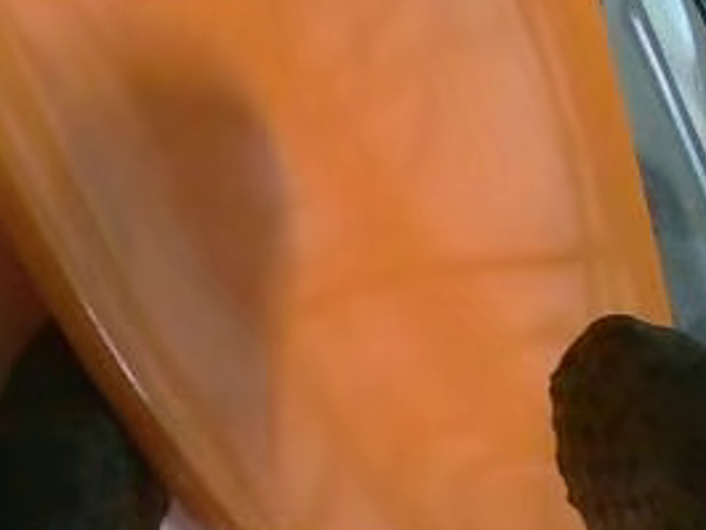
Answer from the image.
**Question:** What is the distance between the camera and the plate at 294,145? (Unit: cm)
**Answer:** Roughly 15.3 centimetres.

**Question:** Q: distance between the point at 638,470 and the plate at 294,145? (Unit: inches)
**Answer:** 3.2 inches

